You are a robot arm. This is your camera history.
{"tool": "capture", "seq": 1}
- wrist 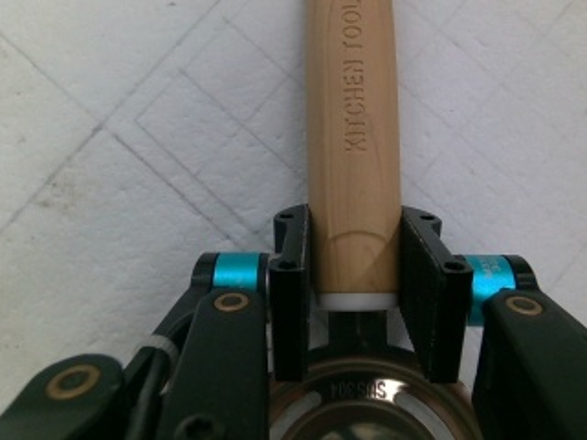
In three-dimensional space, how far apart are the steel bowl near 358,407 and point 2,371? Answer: 95 mm.
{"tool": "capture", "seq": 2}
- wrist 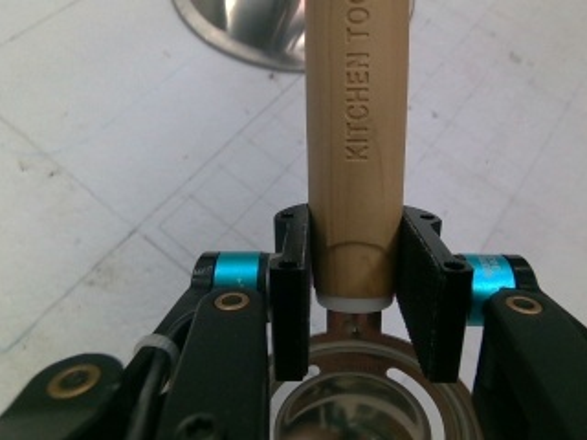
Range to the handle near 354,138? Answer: 86 mm.
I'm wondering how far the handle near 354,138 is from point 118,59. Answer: 176 mm.
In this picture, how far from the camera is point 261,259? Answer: 82 mm.
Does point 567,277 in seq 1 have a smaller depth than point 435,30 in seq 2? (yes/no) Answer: Yes.
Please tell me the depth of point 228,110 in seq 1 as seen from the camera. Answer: 114 mm.
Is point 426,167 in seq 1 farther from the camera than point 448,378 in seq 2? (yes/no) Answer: Yes.
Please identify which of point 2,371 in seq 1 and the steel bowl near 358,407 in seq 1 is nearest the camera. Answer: The steel bowl near 358,407 in seq 1.
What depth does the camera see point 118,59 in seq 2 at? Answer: 211 mm.
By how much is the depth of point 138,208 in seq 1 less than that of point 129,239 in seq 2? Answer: 58 mm.
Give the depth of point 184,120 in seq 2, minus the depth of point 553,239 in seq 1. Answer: 91 mm.
